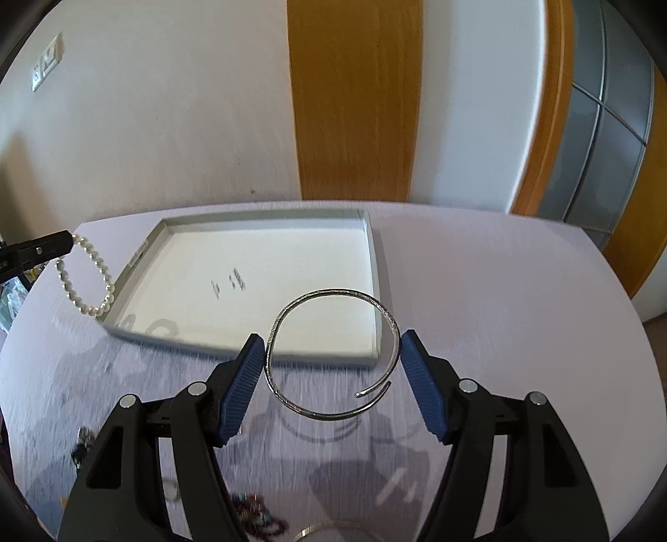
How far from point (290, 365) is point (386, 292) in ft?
0.379

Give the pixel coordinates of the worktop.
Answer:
(521,292)

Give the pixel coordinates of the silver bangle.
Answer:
[329,355]

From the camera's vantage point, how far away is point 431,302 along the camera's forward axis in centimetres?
23.7

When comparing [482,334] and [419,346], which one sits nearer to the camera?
[419,346]

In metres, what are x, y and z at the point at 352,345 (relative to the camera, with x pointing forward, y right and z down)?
(0.209, 0.016, 0.061)

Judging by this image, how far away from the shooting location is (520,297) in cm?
23.3

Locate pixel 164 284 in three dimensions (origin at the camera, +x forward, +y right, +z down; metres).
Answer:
(0.263, -0.202, 0.015)

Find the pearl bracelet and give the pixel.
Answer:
(86, 277)

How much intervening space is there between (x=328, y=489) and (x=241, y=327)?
15.7 cm

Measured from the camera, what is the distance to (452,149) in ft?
1.022

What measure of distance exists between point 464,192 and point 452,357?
279 mm

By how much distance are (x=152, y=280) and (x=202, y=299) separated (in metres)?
0.093

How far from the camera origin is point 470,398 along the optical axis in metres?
0.065

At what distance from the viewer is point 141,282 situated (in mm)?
265

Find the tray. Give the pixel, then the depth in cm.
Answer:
(250, 221), 32.0 cm

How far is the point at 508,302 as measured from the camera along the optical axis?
9.07 inches

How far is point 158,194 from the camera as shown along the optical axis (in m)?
0.394

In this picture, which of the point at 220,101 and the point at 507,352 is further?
the point at 220,101

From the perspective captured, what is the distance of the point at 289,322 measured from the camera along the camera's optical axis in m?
0.227

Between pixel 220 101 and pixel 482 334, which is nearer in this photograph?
pixel 482 334
